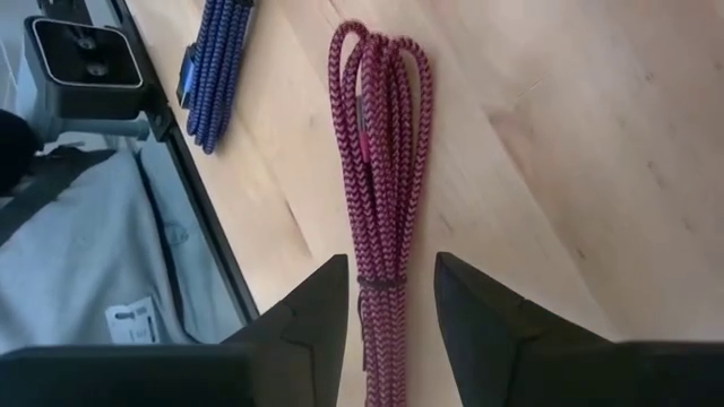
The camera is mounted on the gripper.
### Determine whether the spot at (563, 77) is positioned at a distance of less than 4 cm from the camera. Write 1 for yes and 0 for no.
0

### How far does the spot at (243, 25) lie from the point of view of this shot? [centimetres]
Roughly 15.8 cm from the viewpoint.

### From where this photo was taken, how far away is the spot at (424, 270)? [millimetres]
Close to 129 mm.

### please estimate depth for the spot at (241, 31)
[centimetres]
Around 15.9 cm.

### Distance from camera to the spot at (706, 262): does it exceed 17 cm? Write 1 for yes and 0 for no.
0

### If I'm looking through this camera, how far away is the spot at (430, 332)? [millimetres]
The depth is 132 mm.

